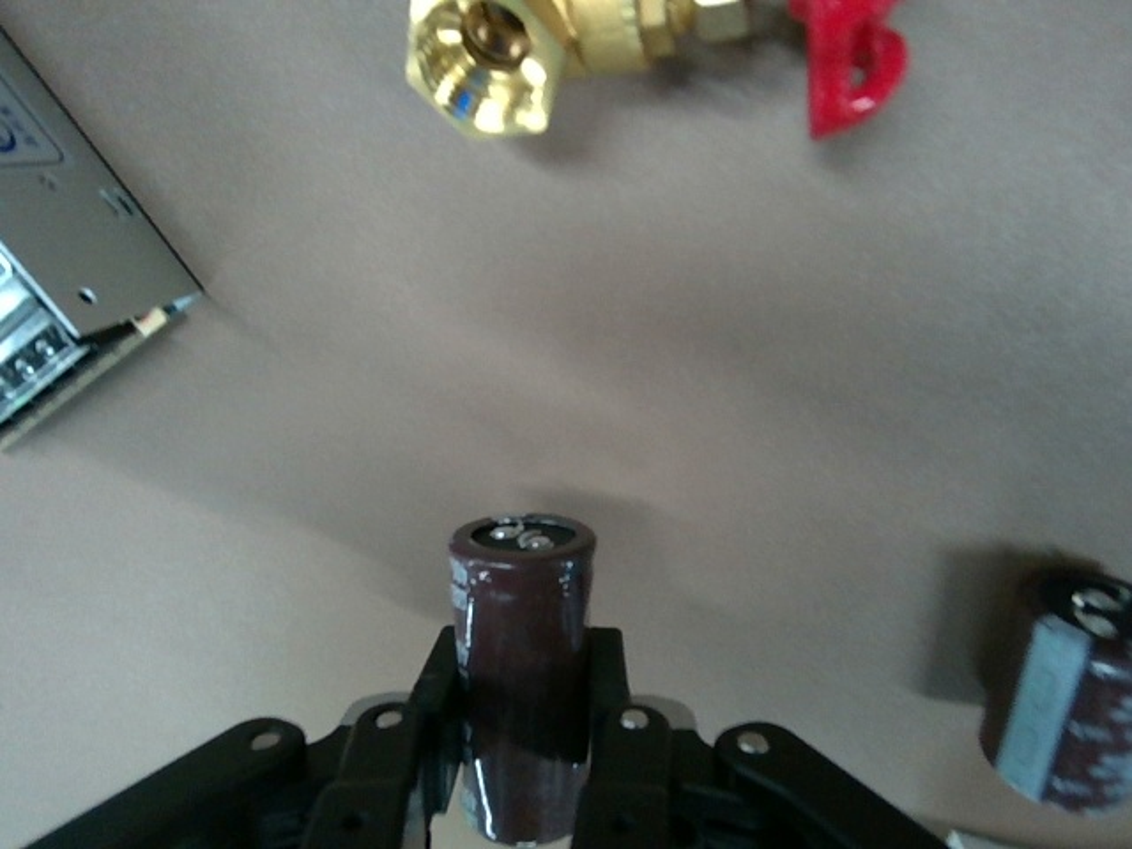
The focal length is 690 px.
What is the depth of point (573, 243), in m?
0.15
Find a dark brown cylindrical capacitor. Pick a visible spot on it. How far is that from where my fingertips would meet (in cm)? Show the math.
Where the fingertips would meet: at (528, 691), depth ≈ 16.4 cm
Dark brown cylindrical capacitor: at (520, 566), depth ≈ 13.2 cm
Forward = object depth − fingertip depth = 13.2 − 16.4 = -3.2 cm
Right of the fingertips ≈ 0.1 cm
Down from the fingertips ≈ -3.6 cm
Total distance = √(forward² + right² + down²) = √((-3.2)² + 0.1² + (-3.6)²) = 4.8 cm
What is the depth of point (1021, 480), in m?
0.15
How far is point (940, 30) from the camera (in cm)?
12.2
